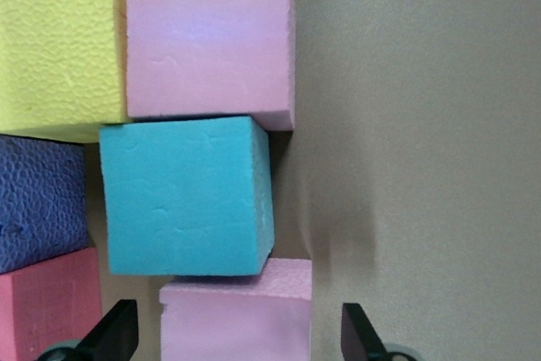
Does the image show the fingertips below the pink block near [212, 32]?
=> Yes.
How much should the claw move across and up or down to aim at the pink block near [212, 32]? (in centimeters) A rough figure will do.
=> Left 1 centimeter, up 12 centimeters.
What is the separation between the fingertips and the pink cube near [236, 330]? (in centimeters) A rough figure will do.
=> 3 centimeters.
